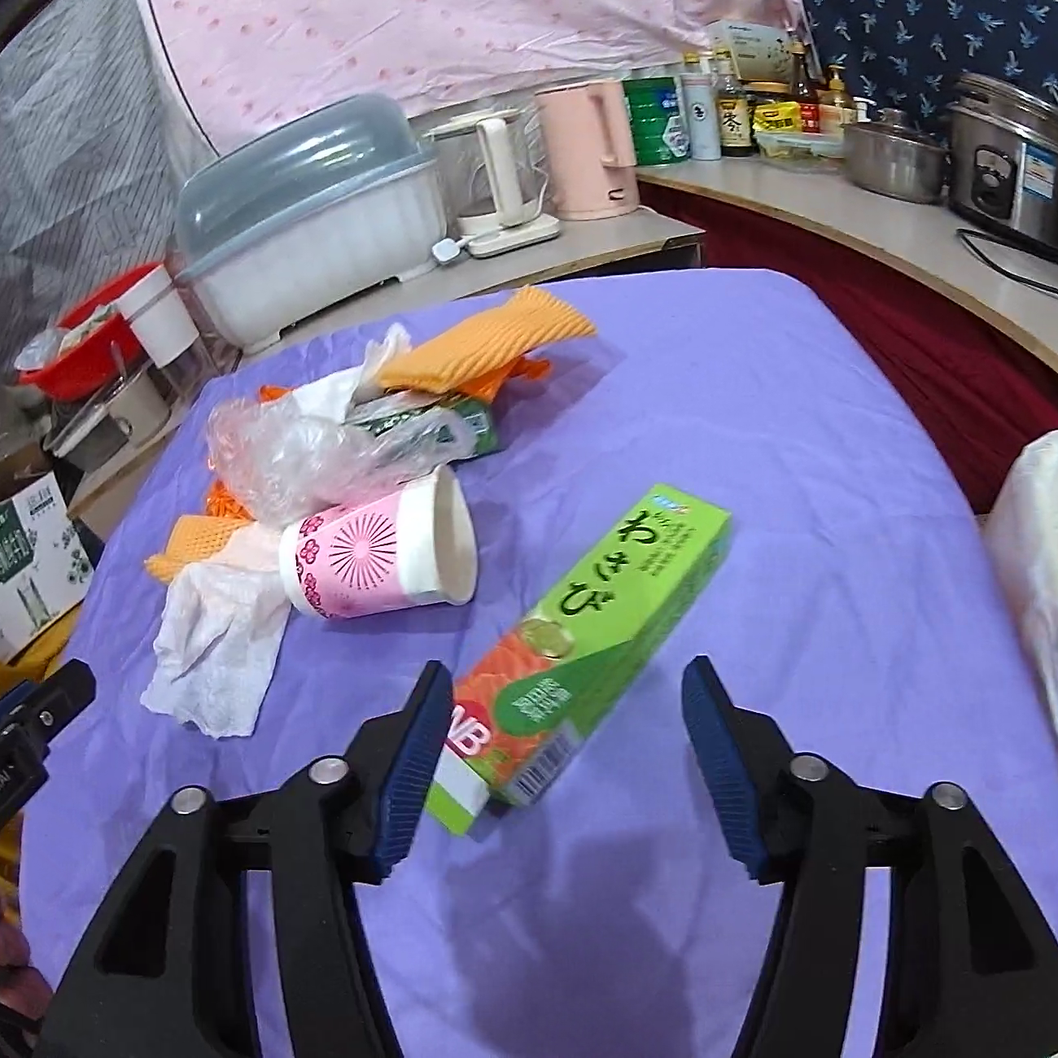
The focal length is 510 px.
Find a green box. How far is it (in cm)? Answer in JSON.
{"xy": [589, 644], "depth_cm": 18.1}
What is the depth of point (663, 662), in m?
0.20
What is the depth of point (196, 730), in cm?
20.6
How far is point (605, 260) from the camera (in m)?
0.58
